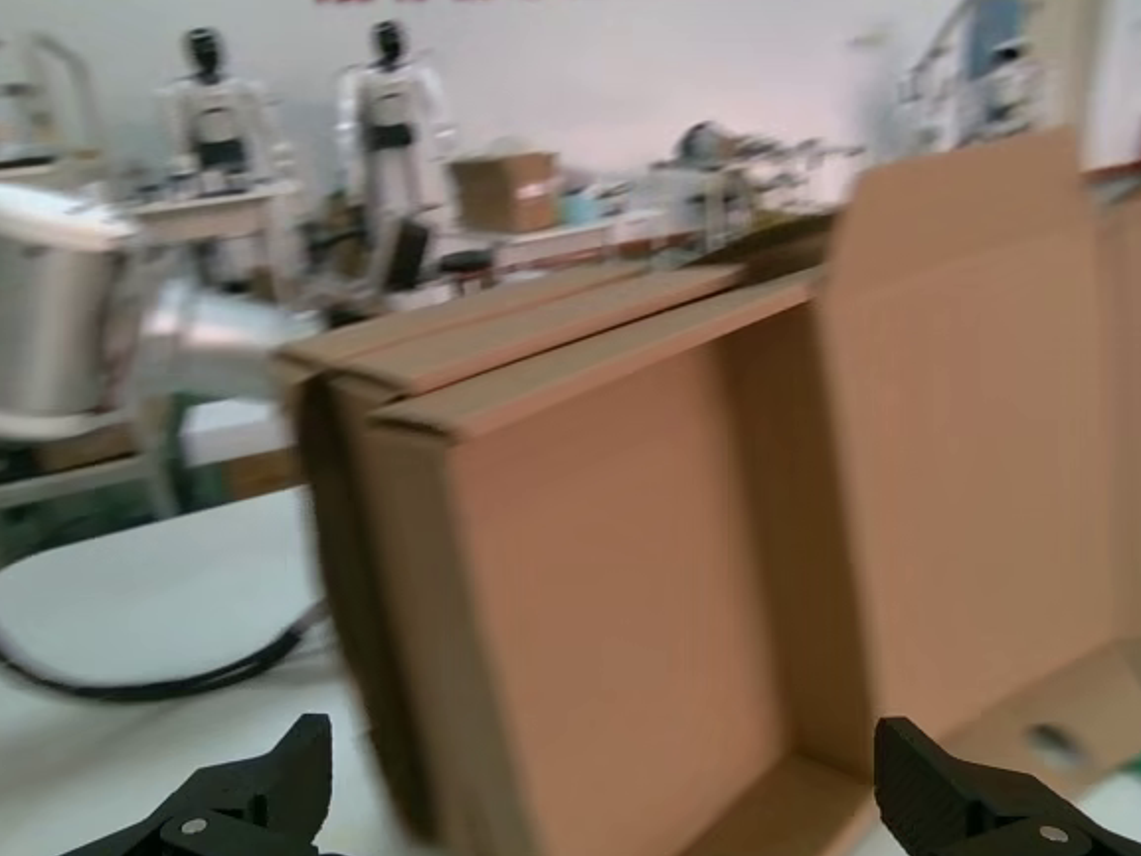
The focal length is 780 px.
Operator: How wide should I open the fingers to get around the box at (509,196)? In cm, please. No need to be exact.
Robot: About 27 cm across.
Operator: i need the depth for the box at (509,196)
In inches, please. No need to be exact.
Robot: About 114 in from the camera.
